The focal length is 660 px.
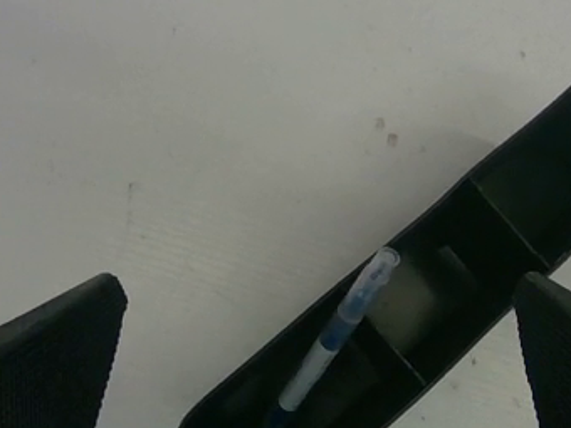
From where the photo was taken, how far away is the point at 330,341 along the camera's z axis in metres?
0.247

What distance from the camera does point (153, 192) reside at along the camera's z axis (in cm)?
35.4

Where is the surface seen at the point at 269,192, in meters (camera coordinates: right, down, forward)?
(-0.008, -0.012, 0.356)

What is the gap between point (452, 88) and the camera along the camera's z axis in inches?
14.68

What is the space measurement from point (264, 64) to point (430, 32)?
100 mm

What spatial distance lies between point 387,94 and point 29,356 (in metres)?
0.294

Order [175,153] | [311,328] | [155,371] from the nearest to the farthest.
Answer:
[311,328] < [155,371] < [175,153]

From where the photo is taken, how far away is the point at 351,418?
0.998 ft

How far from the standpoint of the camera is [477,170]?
25.8 cm

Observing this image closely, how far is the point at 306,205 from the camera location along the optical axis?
0.354 meters

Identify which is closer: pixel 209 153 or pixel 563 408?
pixel 563 408

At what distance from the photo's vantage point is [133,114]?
14.33 inches

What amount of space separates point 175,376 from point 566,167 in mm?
219

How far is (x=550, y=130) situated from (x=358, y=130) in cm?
11.0

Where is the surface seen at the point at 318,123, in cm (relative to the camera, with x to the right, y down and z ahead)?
(1.9, -5.1, 36.6)

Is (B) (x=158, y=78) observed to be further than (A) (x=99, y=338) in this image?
Yes

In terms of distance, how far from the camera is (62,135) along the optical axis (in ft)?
1.182

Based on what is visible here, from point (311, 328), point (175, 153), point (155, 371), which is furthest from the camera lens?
point (175, 153)

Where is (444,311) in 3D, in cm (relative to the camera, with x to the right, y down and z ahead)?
(8.3, 5.1, 33.6)

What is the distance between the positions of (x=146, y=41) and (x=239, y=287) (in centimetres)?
14.9

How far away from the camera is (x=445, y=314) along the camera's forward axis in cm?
33.4

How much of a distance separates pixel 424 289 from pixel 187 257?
0.125m

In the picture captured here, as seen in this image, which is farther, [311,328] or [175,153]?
[175,153]
